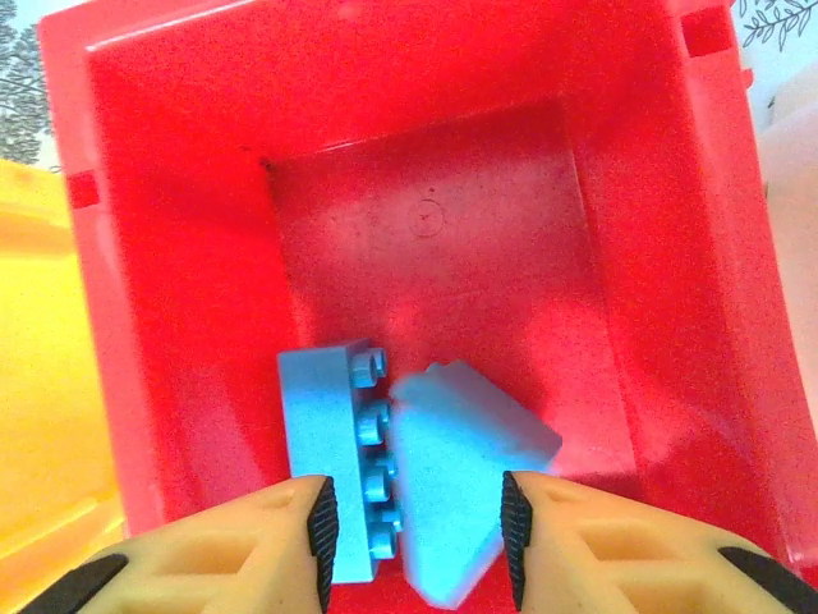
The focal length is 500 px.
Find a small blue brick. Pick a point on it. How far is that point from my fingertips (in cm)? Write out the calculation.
Where the fingertips would meet: at (419, 496), depth: about 9.3 cm
Small blue brick: at (336, 422), depth: about 13.3 cm
Ahead = object depth - fingertip depth = 13.3 - 9.3 = 4.0 cm
Right of the fingertips: about -2.1 cm
Down from the fingertips: about -0.5 cm
Distance = sqrt(ahead^2 + right^2 + down^2) = sqrt(4.0^2 + (-2.1)^2 + (-0.5)^2) = 4.5 cm
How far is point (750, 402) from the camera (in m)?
0.079
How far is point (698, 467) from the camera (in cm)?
10.6
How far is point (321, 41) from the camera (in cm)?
10.5
